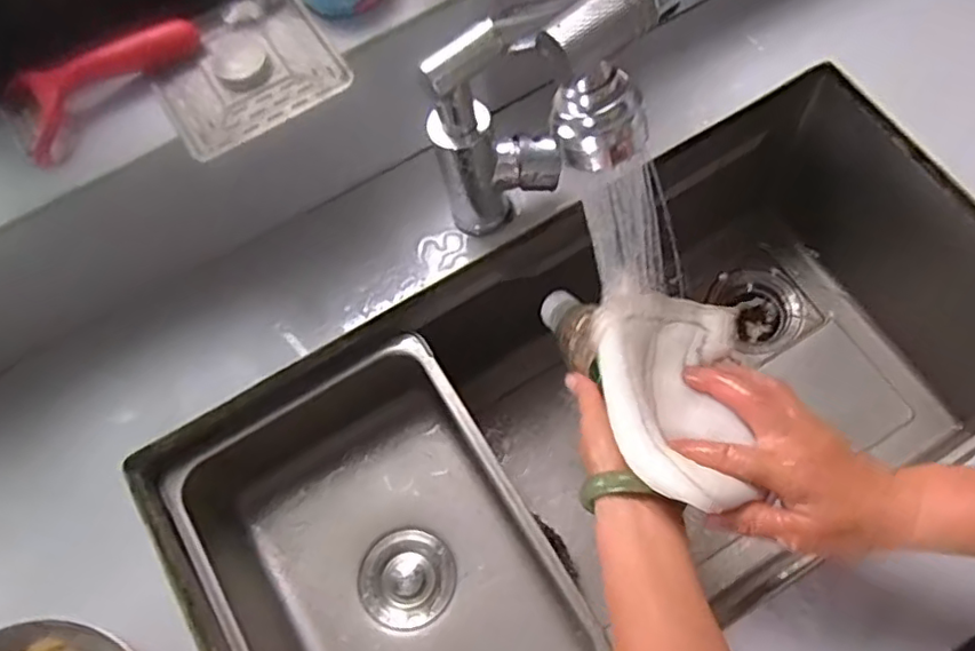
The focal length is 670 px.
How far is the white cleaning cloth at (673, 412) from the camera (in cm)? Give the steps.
Edges: (659, 294), (692, 509)
Physical size ≈ 14.6 cm
Size in pixels = √((692 - 659)² + (509 - 294)²) = 218 px
Depth = focal length · physical size / size in pixels = 670 · 14.6 / 218 = 44.9 cm
